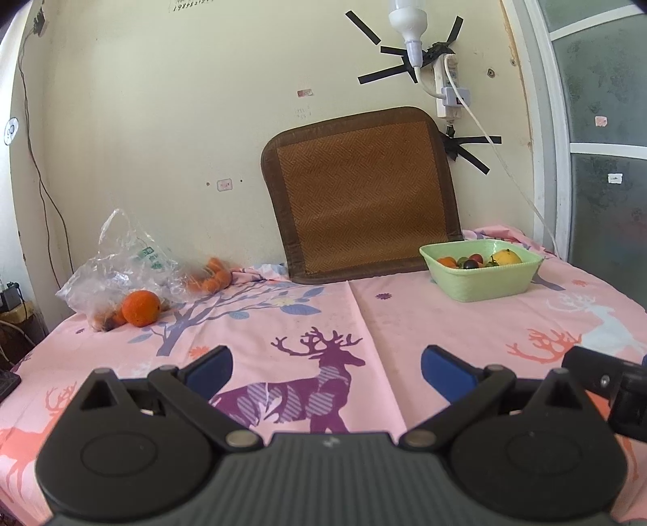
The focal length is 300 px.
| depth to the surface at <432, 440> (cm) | 6 |
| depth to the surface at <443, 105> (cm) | 53 |
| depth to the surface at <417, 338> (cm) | 34 |
